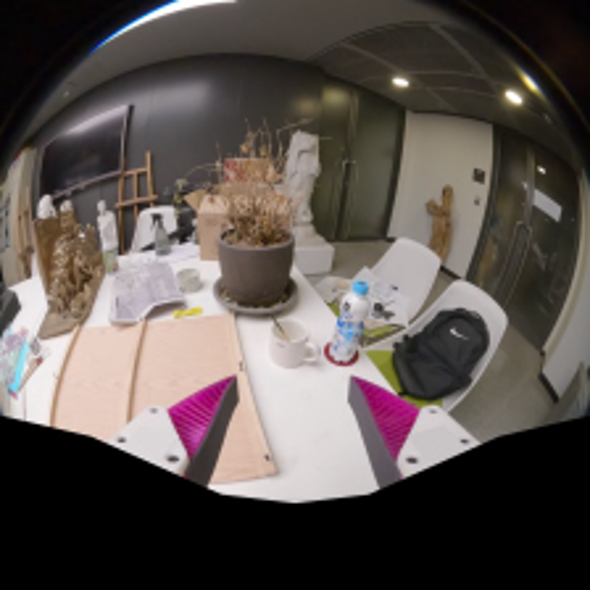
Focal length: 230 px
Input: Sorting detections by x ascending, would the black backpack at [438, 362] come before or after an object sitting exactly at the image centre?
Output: After.
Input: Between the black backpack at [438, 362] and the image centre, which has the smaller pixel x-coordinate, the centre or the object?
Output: The centre.
